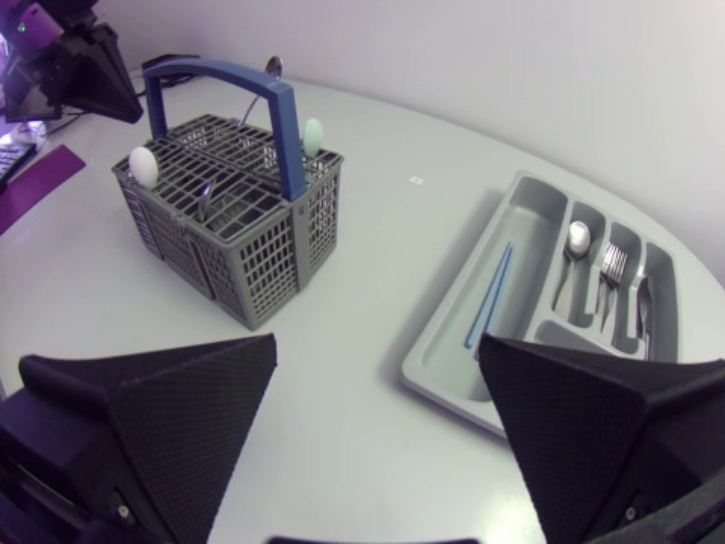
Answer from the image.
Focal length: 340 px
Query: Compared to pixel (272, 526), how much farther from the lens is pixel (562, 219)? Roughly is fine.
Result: Roughly 180 millimetres
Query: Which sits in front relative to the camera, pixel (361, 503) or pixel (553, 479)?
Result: Pixel (553, 479)
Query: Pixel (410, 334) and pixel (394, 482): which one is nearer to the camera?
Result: Pixel (394, 482)
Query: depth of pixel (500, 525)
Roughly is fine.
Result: Roughly 204 millimetres
